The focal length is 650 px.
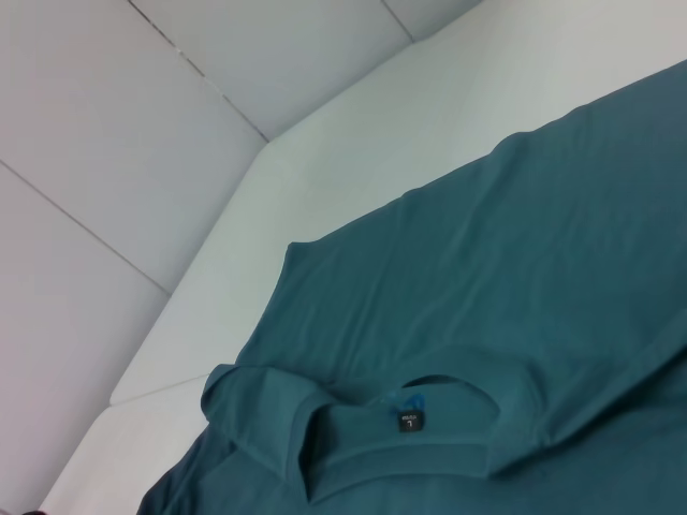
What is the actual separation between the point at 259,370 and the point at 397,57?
627 millimetres

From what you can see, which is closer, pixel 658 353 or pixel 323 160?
pixel 658 353

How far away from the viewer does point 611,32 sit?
0.600 m

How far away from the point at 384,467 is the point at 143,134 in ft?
2.743

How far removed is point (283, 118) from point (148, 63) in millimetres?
251

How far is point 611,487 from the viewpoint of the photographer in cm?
30.1

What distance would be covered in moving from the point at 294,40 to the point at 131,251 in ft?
1.416

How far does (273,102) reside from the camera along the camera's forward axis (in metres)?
1.192

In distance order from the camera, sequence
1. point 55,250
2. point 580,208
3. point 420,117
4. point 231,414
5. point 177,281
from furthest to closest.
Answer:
point 177,281
point 55,250
point 420,117
point 231,414
point 580,208

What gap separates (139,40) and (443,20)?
1.716ft

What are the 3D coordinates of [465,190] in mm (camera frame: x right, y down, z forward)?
(105, -63, 589)

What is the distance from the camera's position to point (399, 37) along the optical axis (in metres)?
1.006

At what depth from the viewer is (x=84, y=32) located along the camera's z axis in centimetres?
105.0

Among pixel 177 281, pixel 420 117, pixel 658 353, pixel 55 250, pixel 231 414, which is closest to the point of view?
pixel 658 353

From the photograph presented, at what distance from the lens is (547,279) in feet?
1.419

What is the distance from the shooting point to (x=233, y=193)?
47.23 inches

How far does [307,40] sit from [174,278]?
0.446m

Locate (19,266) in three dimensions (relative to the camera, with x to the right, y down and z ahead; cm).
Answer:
(-45.5, 0.9, 90.5)

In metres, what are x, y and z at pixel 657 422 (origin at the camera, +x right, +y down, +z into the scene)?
(0.144, 0.076, 0.308)

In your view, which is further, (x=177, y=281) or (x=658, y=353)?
(x=177, y=281)

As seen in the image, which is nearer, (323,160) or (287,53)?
(323,160)

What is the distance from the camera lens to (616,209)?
43.2 cm

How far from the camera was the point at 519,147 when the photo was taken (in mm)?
574
